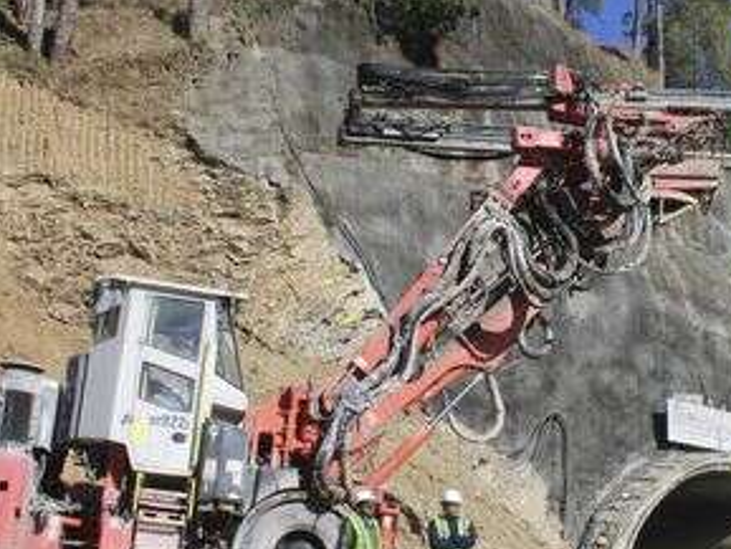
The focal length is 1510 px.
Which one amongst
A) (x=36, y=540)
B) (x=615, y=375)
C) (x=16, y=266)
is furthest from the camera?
(x=615, y=375)

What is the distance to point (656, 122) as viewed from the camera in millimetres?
15469

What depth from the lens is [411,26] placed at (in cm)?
2868

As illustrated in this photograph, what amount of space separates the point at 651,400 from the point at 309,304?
637 centimetres

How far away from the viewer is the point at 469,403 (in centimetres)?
2298

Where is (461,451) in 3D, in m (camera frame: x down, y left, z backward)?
(2.57, -1.40, -21.99)

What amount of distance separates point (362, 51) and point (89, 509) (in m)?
15.4

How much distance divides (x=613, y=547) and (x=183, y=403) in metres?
10.2

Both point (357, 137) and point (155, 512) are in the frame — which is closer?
point (155, 512)

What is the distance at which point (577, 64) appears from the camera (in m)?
32.5

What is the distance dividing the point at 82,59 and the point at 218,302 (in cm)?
1143

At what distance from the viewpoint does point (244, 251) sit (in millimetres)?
22396

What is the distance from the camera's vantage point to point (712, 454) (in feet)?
83.2

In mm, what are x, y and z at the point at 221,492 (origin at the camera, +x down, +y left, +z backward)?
(1981, 1295, -14104)

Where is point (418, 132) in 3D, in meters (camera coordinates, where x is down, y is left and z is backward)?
(-1.61, -0.61, -17.24)

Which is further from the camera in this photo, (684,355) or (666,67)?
(666,67)

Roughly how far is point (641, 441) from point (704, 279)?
15.5ft

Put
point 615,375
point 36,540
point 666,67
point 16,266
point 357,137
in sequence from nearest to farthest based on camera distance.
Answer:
point 36,540 → point 357,137 → point 16,266 → point 615,375 → point 666,67

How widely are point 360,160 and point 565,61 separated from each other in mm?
8979

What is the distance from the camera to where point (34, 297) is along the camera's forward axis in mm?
20736

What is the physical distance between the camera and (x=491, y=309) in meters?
15.6

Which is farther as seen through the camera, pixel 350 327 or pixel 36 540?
pixel 350 327

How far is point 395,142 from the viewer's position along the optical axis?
1715cm
